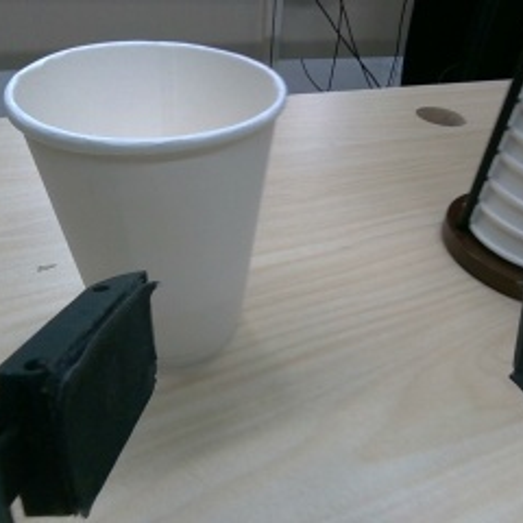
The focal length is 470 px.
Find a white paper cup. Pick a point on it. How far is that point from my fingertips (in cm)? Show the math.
Where the fingertips would meet: at (338, 293), depth ≈ 11.4 cm
White paper cup: at (142, 116), depth ≈ 18.9 cm
Forward = object depth - fingertip depth = 18.9 - 11.4 = 7.5 cm
Right of the fingertips ≈ -7.2 cm
Down from the fingertips ≈ -6.6 cm
Total distance = √(forward² + right² + down²) = √(7.5² + (-7.2)² + (-6.6)²) = 12.3 cm
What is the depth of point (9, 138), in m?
0.342
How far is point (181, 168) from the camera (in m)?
0.129
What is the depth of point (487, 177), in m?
0.257
